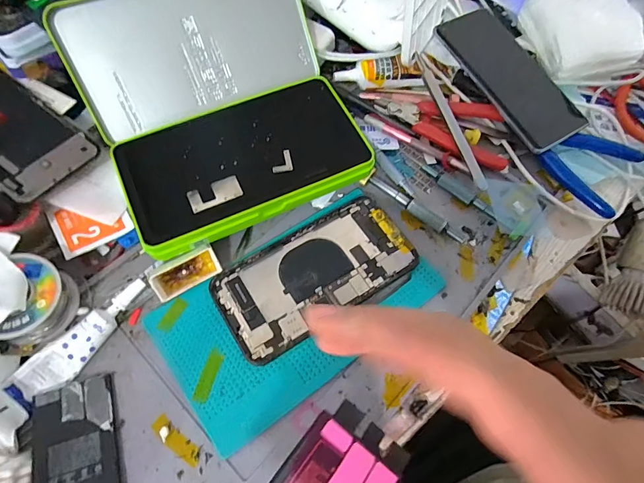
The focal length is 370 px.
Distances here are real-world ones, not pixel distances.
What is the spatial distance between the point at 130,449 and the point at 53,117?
253 millimetres

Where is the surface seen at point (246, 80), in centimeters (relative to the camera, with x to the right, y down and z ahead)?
(-6.6, -14.1, 32.7)

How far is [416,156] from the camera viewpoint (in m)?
0.353

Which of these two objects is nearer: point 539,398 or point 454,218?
point 539,398

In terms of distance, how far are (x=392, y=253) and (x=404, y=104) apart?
0.153 m

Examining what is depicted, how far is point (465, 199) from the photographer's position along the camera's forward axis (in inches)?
12.68

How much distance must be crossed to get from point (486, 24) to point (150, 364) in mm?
437

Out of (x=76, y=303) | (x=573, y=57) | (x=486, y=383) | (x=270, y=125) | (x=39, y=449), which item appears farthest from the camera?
(x=573, y=57)

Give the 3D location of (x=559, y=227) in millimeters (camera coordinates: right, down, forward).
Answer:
(209, -12, 329)

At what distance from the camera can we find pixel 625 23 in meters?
0.371

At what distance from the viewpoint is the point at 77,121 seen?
307 mm

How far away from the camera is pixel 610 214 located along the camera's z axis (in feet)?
1.057

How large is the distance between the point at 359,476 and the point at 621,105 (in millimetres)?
439

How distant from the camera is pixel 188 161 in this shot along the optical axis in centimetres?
29.9

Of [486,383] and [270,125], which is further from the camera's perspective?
[270,125]

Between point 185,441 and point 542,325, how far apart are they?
57.1 cm

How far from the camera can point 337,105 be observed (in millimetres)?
318

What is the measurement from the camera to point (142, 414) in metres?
0.245

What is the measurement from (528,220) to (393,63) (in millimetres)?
194

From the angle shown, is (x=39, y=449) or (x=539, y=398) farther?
(x=39, y=449)

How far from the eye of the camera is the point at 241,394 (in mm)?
248

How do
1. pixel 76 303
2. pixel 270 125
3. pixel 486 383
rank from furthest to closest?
pixel 270 125 > pixel 76 303 > pixel 486 383

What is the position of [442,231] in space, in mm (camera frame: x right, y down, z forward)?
(100, -8, 309)
